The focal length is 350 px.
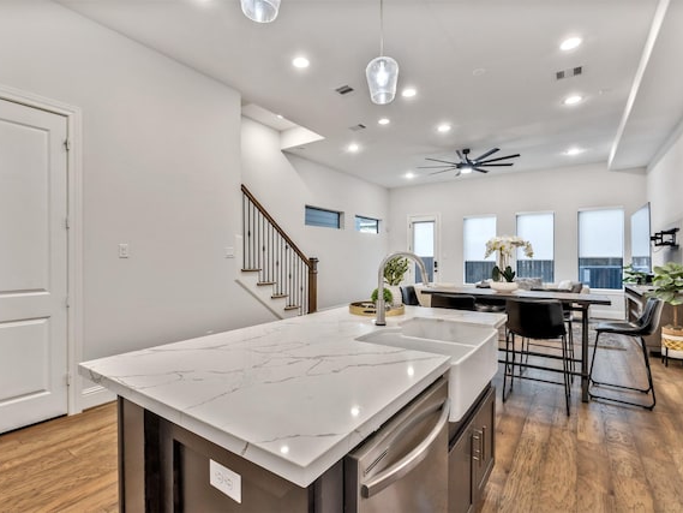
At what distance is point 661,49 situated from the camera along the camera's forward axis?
2.92 metres

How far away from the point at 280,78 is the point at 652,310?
4.02 metres

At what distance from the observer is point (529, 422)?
8.74ft

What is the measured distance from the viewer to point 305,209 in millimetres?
6584

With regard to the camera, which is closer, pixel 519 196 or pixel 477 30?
pixel 477 30

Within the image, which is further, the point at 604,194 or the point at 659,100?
the point at 604,194

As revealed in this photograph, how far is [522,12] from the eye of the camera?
9.00ft

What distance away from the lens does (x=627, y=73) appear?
3.65 meters

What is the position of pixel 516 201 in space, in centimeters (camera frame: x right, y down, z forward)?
(387, -122, 781)

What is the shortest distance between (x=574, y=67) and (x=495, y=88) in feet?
2.38

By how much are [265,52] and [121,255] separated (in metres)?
2.26

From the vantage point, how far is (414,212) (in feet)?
29.5

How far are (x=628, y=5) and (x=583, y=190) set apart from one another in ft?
17.5

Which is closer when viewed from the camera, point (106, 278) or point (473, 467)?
point (473, 467)

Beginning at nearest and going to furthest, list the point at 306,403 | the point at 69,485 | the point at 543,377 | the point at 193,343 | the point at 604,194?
the point at 306,403
the point at 193,343
the point at 69,485
the point at 543,377
the point at 604,194

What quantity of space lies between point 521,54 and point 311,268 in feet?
11.2

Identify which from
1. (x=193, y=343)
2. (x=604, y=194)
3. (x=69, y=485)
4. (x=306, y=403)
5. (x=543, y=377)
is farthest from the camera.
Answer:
(x=604, y=194)

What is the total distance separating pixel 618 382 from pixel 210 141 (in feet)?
15.6

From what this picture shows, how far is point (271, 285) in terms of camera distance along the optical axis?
4.27 meters

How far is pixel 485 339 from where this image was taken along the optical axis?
60.7 inches

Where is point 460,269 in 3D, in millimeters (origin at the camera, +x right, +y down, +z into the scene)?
(2831, 318, 8387)

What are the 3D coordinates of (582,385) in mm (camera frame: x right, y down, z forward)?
(2066, 1104, 3047)

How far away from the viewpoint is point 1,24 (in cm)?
228
